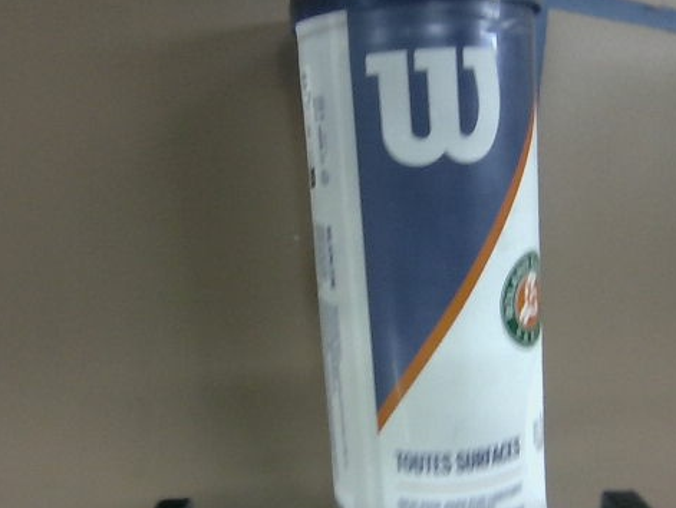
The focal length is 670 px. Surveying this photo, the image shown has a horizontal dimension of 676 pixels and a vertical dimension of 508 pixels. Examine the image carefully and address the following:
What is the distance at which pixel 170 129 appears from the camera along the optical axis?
8.83 inches

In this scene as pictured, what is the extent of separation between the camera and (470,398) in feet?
0.643

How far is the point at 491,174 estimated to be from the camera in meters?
0.189

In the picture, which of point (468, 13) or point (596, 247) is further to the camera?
point (596, 247)

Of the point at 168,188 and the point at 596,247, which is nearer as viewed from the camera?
the point at 168,188

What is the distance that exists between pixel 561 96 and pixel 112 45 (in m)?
0.176

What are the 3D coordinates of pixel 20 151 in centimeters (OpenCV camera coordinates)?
(-9.9, -3.2, 21.0)

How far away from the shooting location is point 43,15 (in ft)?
0.679

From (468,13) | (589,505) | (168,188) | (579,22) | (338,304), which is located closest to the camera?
(468,13)

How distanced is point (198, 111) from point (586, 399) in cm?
21.1

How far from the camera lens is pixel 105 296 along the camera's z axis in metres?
0.224

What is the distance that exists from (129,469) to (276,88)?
0.144 meters

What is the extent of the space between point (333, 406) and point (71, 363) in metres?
0.089

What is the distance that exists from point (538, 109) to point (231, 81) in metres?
0.127

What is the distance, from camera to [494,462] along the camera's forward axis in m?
0.200

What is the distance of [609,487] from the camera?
1.032 feet

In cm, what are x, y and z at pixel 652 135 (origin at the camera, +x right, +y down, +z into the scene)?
(13.9, -5.2, 29.6)

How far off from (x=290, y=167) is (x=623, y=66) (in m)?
0.154

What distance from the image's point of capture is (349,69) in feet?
0.614

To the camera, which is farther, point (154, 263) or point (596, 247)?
point (596, 247)

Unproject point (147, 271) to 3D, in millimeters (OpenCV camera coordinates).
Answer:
(-65, 6, 228)

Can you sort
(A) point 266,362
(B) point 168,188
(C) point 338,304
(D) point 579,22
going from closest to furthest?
(C) point 338,304 < (B) point 168,188 < (A) point 266,362 < (D) point 579,22

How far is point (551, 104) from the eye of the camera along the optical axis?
275mm
